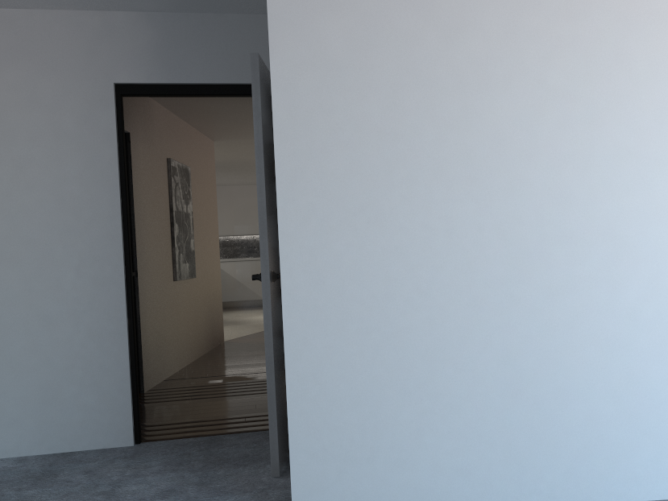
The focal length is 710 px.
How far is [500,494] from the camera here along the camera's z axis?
2791 mm

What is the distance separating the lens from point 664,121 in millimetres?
2759

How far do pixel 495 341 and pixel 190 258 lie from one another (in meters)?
5.12

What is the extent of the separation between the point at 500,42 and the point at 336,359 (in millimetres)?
1423

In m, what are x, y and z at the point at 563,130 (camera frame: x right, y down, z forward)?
(0.92, -0.48, 2.78)

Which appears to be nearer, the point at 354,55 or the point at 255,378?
the point at 354,55

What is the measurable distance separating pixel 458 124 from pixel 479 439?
1264 mm

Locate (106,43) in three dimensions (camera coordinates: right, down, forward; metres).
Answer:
(-1.28, -1.18, 4.21)

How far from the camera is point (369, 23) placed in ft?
9.22

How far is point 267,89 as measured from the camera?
365 cm

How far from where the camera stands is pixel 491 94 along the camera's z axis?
9.15 ft

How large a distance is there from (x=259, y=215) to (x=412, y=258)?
0.93 m

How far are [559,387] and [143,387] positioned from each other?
397 cm

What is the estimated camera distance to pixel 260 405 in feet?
16.7

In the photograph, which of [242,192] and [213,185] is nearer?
[213,185]

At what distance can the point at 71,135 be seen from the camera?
13.7 ft

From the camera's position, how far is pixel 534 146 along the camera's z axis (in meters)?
2.78

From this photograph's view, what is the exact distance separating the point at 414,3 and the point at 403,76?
29 centimetres

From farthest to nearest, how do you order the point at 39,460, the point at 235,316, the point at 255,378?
the point at 235,316, the point at 255,378, the point at 39,460

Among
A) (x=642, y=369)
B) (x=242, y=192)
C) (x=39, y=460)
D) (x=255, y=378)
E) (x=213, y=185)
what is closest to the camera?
(x=642, y=369)

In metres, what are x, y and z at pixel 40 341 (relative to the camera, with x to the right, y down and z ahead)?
(-1.64, 0.52, 4.16)

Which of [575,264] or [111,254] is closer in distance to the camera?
[575,264]

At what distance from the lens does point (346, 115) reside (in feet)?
9.23
